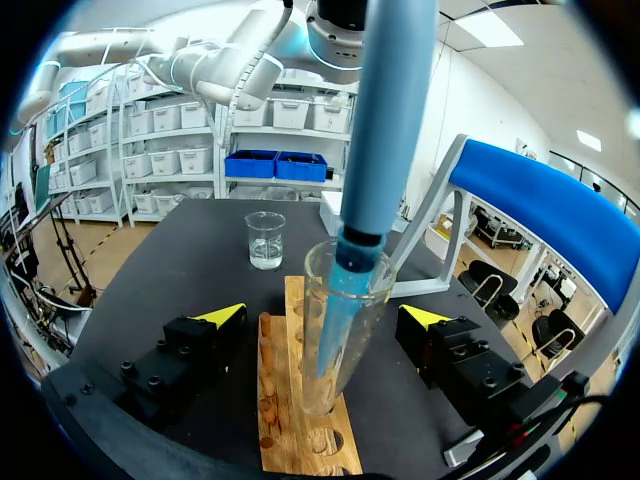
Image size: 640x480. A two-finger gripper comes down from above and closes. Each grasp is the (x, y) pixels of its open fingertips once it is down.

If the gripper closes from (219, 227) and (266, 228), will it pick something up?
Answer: No

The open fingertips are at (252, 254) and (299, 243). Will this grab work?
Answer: No

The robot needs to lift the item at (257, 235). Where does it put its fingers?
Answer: [[239, 235], [290, 235]]

